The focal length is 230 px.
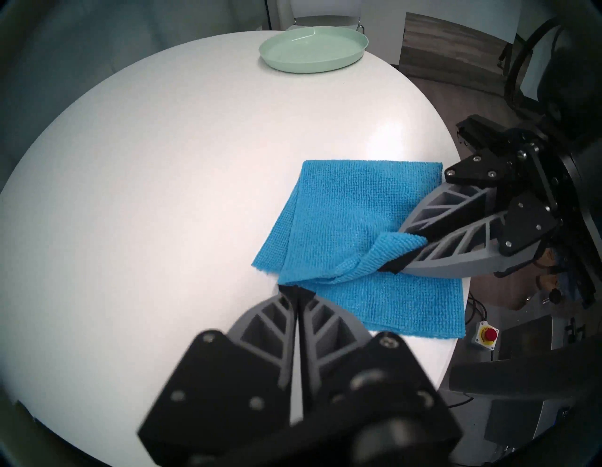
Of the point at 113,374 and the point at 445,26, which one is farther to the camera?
the point at 445,26

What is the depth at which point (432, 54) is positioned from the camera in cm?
190.2

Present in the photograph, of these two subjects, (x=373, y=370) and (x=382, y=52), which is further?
(x=382, y=52)

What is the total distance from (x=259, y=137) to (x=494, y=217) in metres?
0.233

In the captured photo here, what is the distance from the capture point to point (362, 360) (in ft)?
0.214

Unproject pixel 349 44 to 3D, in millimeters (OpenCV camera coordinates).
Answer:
(90, -337, 366)

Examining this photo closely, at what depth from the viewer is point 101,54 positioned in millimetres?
567

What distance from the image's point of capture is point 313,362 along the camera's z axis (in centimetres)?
6.7

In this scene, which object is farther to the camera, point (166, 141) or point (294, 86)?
point (294, 86)

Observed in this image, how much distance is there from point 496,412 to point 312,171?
0.911 meters

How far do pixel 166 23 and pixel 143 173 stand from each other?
3.379 ft

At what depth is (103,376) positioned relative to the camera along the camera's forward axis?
141 millimetres

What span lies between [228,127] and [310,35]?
0.303 meters

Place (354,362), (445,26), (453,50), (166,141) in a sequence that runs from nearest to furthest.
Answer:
1. (354,362)
2. (166,141)
3. (453,50)
4. (445,26)

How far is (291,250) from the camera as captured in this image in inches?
6.84

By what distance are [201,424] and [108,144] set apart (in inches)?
16.00

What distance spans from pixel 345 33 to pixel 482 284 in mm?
988

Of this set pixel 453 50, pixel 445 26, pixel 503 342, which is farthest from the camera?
pixel 445 26

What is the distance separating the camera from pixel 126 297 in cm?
17.4

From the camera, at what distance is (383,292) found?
150 millimetres

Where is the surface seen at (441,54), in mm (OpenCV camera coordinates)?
(1428, -1784, 1908)

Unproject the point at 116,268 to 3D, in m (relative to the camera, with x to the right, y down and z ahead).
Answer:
(-0.167, 0.033, 0.189)

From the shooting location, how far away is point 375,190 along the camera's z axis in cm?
18.5
